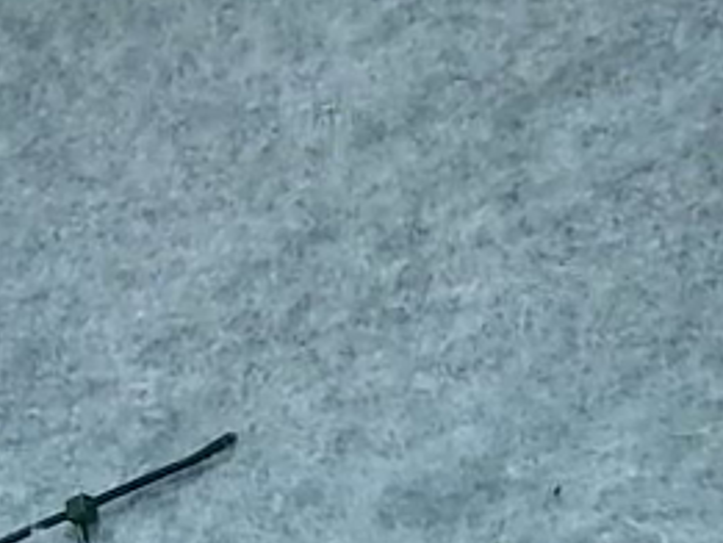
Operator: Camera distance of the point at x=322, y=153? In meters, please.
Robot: 0.253 m
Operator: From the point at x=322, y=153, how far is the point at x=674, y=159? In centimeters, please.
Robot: 7.0 cm
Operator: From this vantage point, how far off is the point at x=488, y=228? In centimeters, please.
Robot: 23.5 cm
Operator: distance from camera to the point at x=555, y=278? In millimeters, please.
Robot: 227 mm
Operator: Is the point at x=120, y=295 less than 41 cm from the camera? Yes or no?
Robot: yes
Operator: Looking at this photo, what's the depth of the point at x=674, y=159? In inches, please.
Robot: 8.8 in
